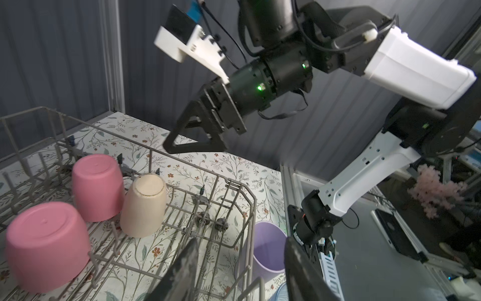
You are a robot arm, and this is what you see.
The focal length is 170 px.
Query: If I'm looking into the lens and want the beige cup at 144,203 moved next to the lilac cup at 269,236, do I move it to my left or right?
Result: left
Query: Would a block dropped immediately to the image-left of the lilac cup at 269,236 crowd the space between the lilac cup at 269,236 and the beige cup at 144,203?
Result: yes
